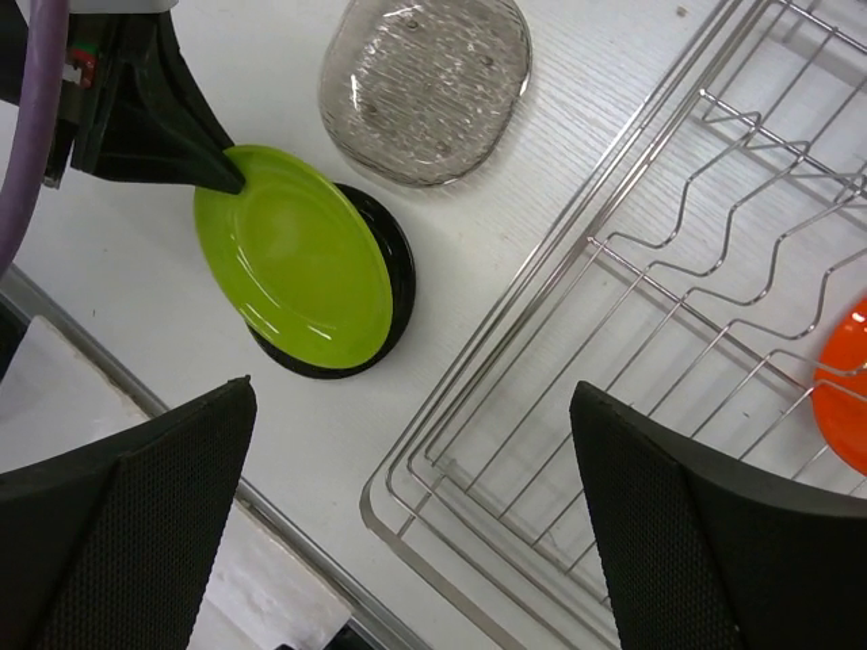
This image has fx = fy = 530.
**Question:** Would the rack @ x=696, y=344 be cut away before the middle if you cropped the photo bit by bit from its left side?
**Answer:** no

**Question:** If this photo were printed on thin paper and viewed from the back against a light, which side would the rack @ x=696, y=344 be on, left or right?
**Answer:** left

